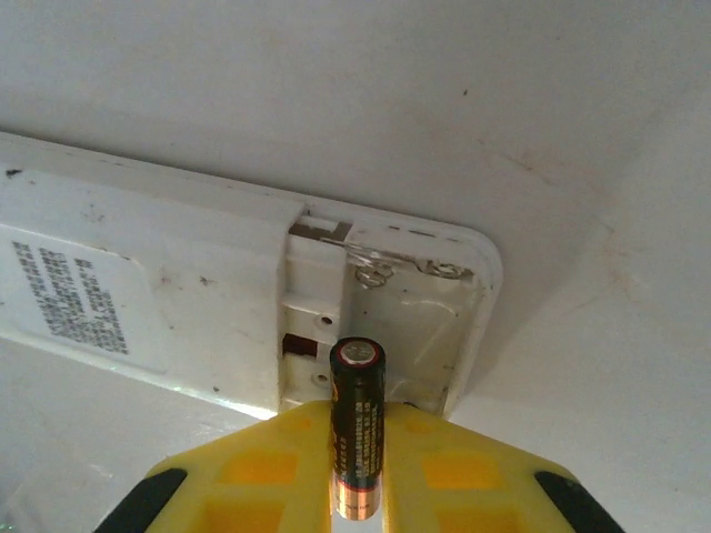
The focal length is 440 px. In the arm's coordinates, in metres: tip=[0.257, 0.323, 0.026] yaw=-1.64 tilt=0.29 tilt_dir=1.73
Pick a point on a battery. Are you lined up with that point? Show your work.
Battery: pixel (357, 355)
Spot straight below the gripper: (359, 422)
Gap right in the picture ≈ 0.001 m
Gap up in the picture ≈ 0.023 m
Picture right, in the arm's axes = (cos(yaw), sin(yaw)) = (cos(-1.64), sin(-1.64)) = (-0.069, -0.998)
Picture up, in the arm's axes = (-sin(yaw), cos(yaw)) = (0.998, -0.069)
Move = gap right × picture right + gap up × picture up = 0.001 × (-0.069, -0.998) + 0.023 × (0.998, -0.069) = (0.023, -0.003) m
Target = tip + move = (0.257, 0.323) + (0.023, -0.003) = (0.280, 0.320) m
Distance to move = √(0.023² + (-0.003)²) = 0.023 m
Lined up (within 0.02 m)? 0.023 ≥ 0.02, so no
